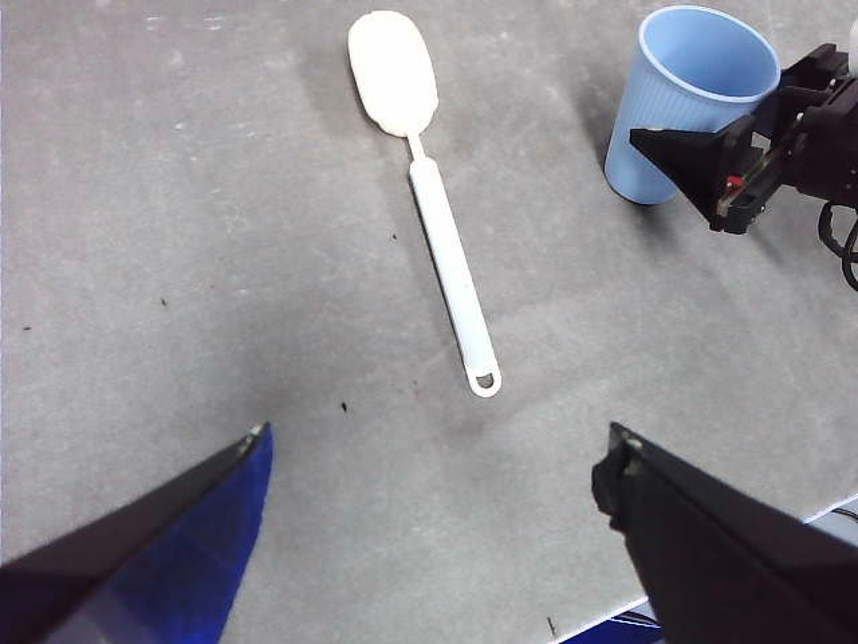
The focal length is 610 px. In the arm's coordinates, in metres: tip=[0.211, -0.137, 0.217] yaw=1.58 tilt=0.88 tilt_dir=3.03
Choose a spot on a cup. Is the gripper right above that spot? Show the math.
Cup: pixel (701, 73)
Going straight down, the gripper lands at: (385, 571)
Error right in the image ≈ 0.189 m
Error up in the image ≈ 0.291 m
Image right, in the arm's axes = (cos(yaw), sin(yaw)) = (cos(1.58), sin(1.58)) = (-0.009, 1.000)
Image up, in the arm's axes = (-sin(yaw), cos(yaw)) = (-1.000, -0.009)
Move = error right * image right + error up * image up = 0.189 * (-0.009, 1.000) + 0.291 * (-1.000, -0.009) = (-0.293, 0.186) m
Goal = tip + move = (0.211, -0.137) + (-0.293, 0.186) = (-0.082, 0.049) m
Distance to move = sqrt((-0.293)^2 + 0.186^2) = 0.347 m
Lined up (within 0.02 m)? 0.347 >= 0.02, so no
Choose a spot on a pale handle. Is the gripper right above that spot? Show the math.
Pale handle: pixel (453, 274)
Going straight down, the gripper lands at: (385, 571)
Error right in the image ≈ 0.036 m
Error up in the image ≈ 0.171 m
Image right, in the arm's axes = (cos(yaw), sin(yaw)) = (cos(1.58), sin(1.58)) = (-0.009, 1.000)
Image up, in the arm's axes = (-sin(yaw), cos(yaw)) = (-1.000, -0.009)
Move = error right * image right + error up * image up = 0.036 * (-0.009, 1.000) + 0.171 * (-1.000, -0.009) = (-0.171, 0.034) m
Goal = tip + move = (0.211, -0.137) + (-0.171, 0.034) = (0.040, -0.103) m
Distance to move = sqrt((-0.171)^2 + 0.034^2) = 0.174 m
Lined up (within 0.02 m)? 0.174 >= 0.02, so no
